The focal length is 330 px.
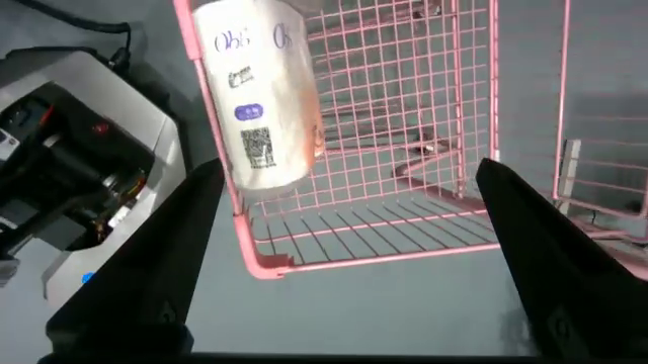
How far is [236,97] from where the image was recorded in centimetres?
32.6

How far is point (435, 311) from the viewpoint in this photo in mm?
1341

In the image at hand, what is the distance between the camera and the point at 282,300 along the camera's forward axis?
4.018ft

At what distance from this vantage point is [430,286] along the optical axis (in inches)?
50.56

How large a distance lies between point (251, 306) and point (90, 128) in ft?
2.609

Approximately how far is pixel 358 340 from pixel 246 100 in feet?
4.175

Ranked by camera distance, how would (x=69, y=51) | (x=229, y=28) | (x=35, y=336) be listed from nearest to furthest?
(x=229, y=28) < (x=69, y=51) < (x=35, y=336)

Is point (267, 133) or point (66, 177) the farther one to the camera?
point (66, 177)

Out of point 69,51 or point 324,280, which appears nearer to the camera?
point 69,51

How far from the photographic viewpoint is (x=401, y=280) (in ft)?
4.118

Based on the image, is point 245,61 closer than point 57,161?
Yes

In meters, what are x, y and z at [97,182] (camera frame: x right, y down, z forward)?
(-0.549, -0.001, 0.806)

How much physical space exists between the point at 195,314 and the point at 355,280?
1.940 feet

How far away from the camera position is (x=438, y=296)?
4.300 ft

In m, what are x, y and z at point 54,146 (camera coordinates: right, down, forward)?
(-0.593, -0.082, 0.729)

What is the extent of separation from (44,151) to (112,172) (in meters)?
0.136

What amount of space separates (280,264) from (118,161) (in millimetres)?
607

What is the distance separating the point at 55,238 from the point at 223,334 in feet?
2.140

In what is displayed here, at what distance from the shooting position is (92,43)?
0.791 m

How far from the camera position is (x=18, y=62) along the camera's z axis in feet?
2.030

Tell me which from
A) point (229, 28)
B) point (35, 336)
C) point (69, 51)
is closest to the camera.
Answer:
point (229, 28)

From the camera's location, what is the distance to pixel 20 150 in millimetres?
683

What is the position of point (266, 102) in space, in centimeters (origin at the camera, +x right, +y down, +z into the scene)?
(-5.6, -8.0, 33.0)
